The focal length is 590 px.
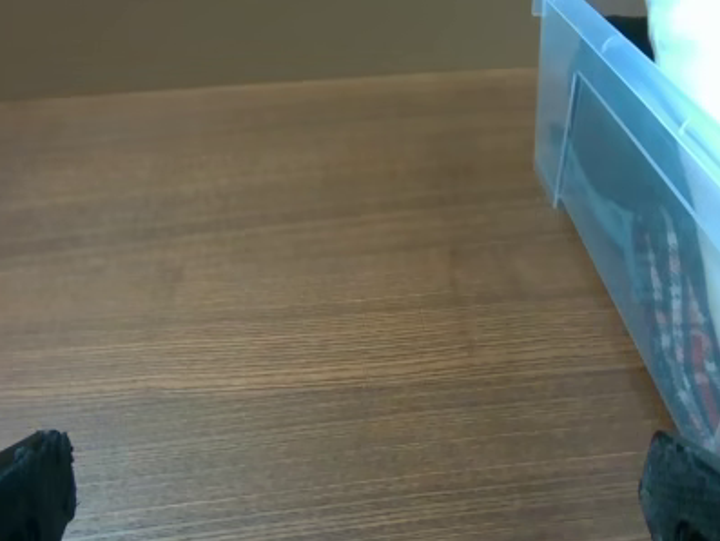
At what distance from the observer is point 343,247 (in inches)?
14.73

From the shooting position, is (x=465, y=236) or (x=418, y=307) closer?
(x=418, y=307)

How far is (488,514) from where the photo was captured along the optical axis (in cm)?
23.7

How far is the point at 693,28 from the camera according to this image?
295mm

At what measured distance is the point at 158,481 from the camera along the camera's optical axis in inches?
10.05

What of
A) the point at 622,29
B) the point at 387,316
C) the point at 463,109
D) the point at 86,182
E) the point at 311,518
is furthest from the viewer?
the point at 463,109

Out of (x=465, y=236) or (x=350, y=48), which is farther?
(x=350, y=48)

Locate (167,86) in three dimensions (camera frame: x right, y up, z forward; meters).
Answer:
(-0.189, 0.182, 0.574)

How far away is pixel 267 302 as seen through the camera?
1.112ft

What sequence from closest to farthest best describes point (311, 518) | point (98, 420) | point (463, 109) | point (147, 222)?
point (311, 518) → point (98, 420) → point (147, 222) → point (463, 109)

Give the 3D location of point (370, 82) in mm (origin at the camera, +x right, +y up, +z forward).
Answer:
(11, 183, 568)

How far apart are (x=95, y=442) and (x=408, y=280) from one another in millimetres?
183

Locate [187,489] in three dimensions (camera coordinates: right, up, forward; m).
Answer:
(-0.073, -0.092, 0.252)

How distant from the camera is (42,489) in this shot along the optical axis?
0.09 metres

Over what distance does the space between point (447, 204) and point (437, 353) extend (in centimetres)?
13.5

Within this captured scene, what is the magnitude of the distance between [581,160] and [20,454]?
0.33 meters

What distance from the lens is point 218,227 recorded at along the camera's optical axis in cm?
39.6

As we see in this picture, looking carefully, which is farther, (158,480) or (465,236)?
(465,236)

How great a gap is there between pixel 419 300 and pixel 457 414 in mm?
79

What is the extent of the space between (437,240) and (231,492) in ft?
0.65

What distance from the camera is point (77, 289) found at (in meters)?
0.35

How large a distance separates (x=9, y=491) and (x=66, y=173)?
438 millimetres

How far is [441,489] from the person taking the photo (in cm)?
24.7
